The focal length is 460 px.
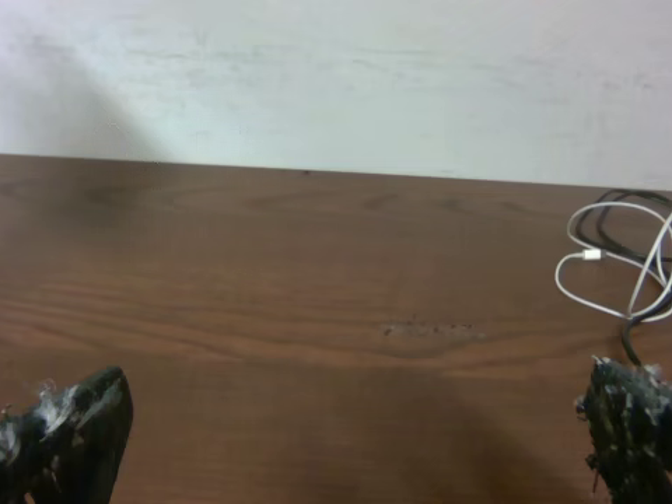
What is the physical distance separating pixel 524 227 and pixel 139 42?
1.661 ft

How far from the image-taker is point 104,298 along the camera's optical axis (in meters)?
0.383

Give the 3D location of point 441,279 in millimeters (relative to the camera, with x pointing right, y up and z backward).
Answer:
(97, -25, -415)

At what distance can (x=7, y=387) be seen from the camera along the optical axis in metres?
0.305

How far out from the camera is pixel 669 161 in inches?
22.63

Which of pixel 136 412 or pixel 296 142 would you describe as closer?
pixel 136 412

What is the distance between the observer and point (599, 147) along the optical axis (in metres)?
0.573

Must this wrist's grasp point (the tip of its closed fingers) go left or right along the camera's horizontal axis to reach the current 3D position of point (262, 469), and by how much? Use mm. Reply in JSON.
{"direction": "left", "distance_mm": 44}

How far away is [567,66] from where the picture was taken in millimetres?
528

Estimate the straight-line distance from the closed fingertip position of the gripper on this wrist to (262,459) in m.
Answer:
0.195

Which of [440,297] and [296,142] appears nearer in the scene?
[440,297]

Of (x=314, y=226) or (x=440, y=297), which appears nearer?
(x=440, y=297)

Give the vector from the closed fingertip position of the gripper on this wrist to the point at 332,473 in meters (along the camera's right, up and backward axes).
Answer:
(-0.004, -0.091, -0.162)

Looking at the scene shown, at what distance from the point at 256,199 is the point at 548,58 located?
0.383 meters

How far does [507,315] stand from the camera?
0.374m

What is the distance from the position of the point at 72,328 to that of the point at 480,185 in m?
0.484

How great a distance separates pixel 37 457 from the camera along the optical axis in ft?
0.224

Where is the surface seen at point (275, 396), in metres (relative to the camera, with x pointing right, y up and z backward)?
(-0.040, -0.096, -0.302)

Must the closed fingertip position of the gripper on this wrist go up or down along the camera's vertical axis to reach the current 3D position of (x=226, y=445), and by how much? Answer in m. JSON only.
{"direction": "down", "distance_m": 0.081}

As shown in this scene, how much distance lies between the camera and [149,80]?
0.577 metres

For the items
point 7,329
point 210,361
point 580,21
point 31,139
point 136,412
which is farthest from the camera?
point 31,139

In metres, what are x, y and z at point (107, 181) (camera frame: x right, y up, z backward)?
(-0.288, 0.089, -0.578)

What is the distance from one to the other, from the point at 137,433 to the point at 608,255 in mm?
450

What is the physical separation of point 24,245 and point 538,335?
479 mm

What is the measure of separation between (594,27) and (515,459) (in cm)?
48.7

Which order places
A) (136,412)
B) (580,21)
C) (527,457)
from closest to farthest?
(527,457), (136,412), (580,21)

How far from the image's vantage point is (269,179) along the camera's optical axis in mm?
590
